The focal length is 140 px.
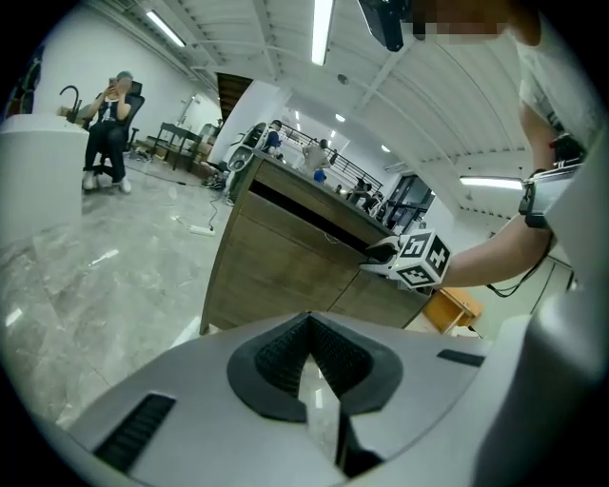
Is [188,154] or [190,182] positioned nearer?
[190,182]

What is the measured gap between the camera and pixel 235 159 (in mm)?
1802

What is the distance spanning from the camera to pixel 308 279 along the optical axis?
0.407 metres

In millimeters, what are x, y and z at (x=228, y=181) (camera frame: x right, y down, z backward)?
(-1613, -1231, -2589)

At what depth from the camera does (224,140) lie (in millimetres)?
2669

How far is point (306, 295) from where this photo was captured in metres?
0.425

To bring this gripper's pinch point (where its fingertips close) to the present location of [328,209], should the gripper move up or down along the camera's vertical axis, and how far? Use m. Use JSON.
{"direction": "up", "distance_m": 0.131}

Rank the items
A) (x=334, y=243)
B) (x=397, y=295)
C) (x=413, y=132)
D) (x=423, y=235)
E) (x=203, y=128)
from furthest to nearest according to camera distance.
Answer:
(x=203, y=128) > (x=413, y=132) > (x=397, y=295) > (x=334, y=243) > (x=423, y=235)

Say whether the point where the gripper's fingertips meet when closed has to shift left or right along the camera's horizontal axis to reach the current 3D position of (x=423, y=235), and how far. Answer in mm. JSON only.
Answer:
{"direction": "right", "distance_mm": 193}

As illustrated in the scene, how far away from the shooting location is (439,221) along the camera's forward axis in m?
3.522

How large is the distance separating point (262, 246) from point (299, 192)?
17.0 cm

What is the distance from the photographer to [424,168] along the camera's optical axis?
8.603ft

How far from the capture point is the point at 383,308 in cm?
45.5

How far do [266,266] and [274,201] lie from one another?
181 mm

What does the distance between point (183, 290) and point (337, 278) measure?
0.810 meters

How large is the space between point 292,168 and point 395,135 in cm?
347.0

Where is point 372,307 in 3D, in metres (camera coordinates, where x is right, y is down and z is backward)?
(0.226, 0.233, -0.452)

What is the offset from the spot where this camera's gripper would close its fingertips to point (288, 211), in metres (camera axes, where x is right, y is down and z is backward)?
(-0.056, -0.128, -0.242)

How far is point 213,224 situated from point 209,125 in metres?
4.131

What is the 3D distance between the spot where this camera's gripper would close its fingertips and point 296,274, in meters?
0.296

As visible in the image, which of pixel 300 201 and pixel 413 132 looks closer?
pixel 300 201

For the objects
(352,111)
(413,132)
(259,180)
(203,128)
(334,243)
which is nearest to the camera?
(259,180)

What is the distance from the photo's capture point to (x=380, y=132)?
8.008 feet

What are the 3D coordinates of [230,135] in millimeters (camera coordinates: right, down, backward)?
(-1816, -2497, -2684)

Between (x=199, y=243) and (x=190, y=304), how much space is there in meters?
0.591

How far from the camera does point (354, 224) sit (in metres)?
0.356

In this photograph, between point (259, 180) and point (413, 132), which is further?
point (413, 132)
